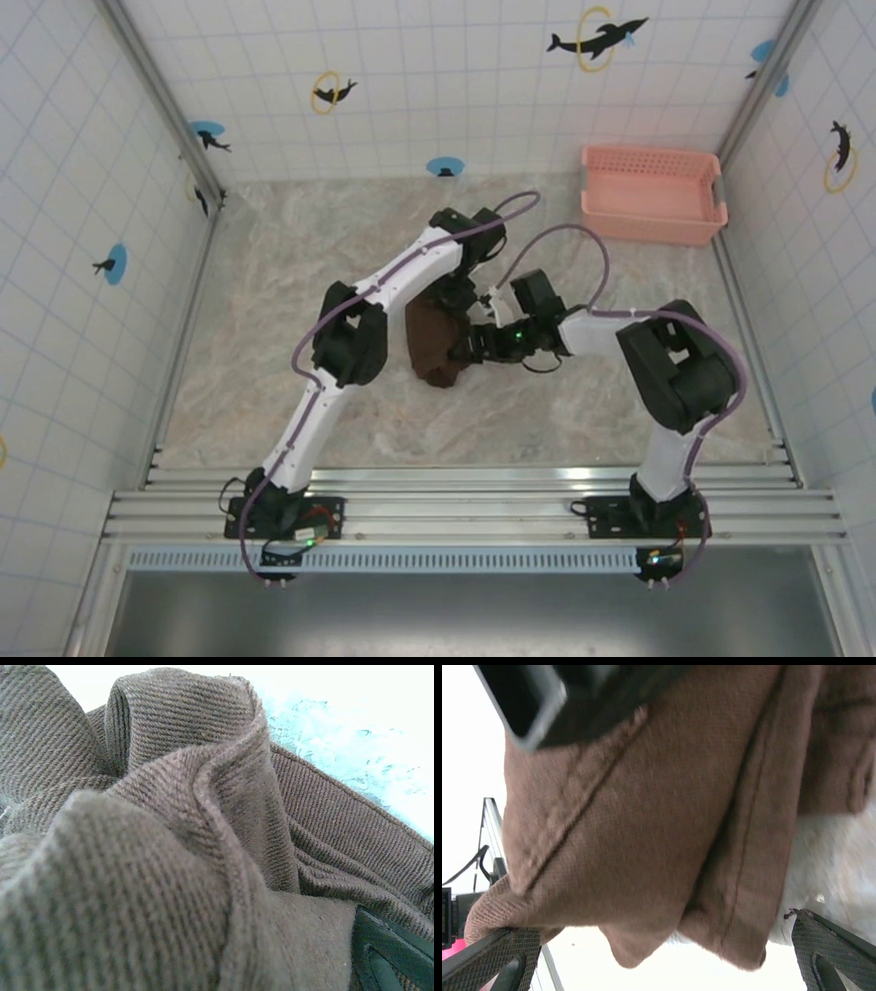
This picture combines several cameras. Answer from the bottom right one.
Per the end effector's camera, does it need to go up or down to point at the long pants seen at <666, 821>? Go up to aim at the long pants seen at <666, 821>.
